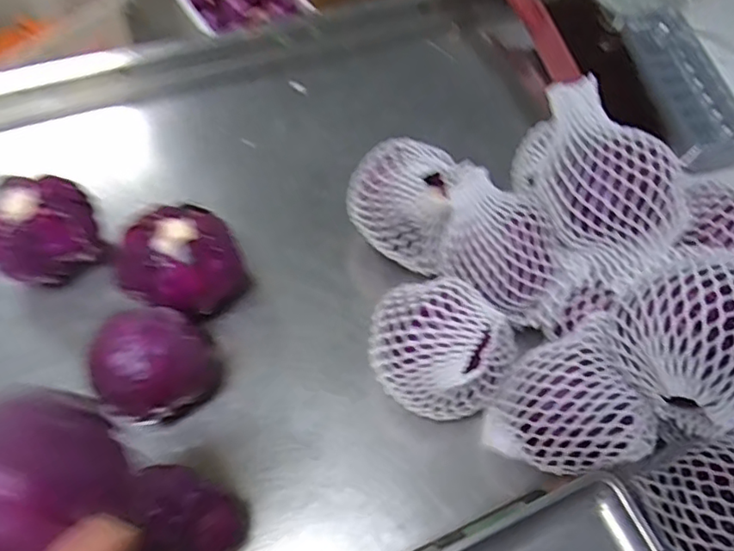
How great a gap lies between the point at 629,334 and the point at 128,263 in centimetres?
43.9

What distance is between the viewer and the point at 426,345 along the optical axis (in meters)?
0.47

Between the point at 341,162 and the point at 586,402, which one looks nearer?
the point at 586,402

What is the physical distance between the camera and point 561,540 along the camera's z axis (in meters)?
0.40

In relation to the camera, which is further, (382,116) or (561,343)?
(382,116)

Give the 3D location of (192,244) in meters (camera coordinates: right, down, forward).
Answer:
(-0.161, -0.029, 0.548)

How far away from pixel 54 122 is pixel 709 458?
31.51 inches

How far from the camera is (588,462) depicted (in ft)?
1.49

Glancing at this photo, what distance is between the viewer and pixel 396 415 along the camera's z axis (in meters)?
0.56

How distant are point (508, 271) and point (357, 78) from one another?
0.43 metres

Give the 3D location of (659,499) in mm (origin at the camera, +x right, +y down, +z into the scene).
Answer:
(238, 182, 456)

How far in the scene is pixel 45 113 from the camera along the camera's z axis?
29.68 inches

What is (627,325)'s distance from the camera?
0.43 m

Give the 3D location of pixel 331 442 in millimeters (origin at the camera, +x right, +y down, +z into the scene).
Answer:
(-32, 155, 540)

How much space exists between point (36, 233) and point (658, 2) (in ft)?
3.15

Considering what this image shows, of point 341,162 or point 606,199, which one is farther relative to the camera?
point 341,162

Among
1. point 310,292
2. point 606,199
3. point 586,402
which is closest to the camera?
point 586,402

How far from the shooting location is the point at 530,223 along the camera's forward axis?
532mm

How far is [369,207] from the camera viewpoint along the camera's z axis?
0.58m

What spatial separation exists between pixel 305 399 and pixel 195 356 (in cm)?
10.9

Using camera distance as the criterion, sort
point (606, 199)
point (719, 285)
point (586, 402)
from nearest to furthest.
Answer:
point (719, 285)
point (586, 402)
point (606, 199)

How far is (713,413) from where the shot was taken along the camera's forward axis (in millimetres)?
386

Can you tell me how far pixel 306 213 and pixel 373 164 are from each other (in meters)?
0.13
